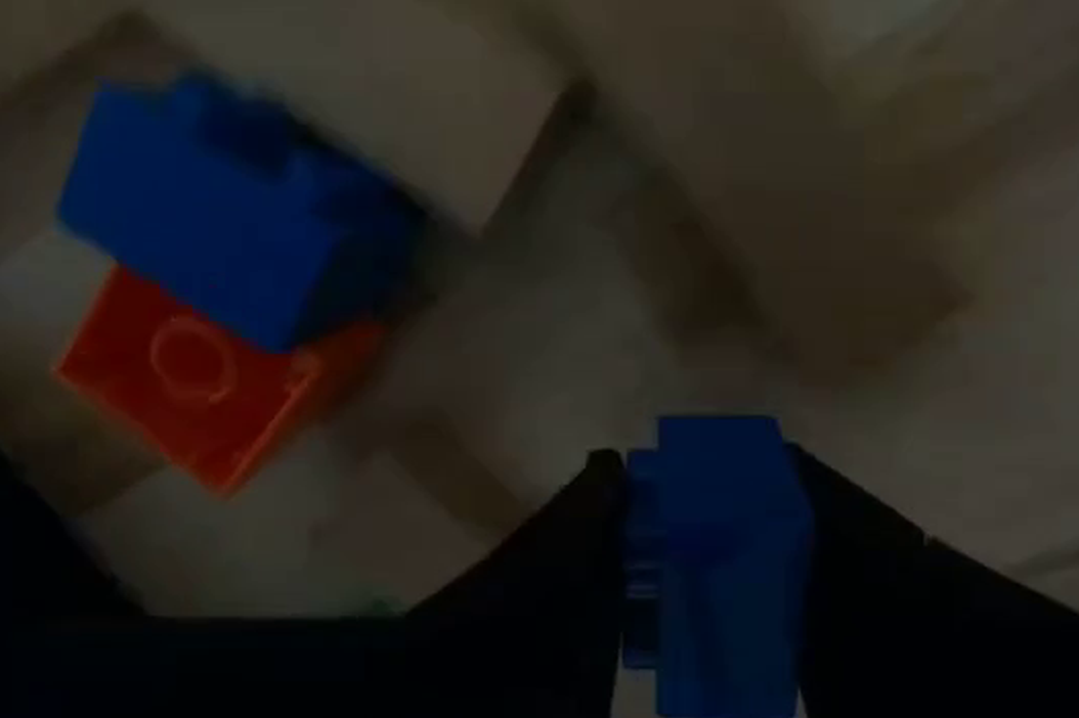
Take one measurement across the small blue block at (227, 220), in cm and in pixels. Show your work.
Physical size: about 2.9 cm
Opposite edges: (180, 297), (291, 118)
Size in pixels = sqrt((291 - 180)^2 + (297 - 118)^2) = 211 px
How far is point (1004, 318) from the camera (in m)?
0.11
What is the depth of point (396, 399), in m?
0.12
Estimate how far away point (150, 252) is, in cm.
8.3
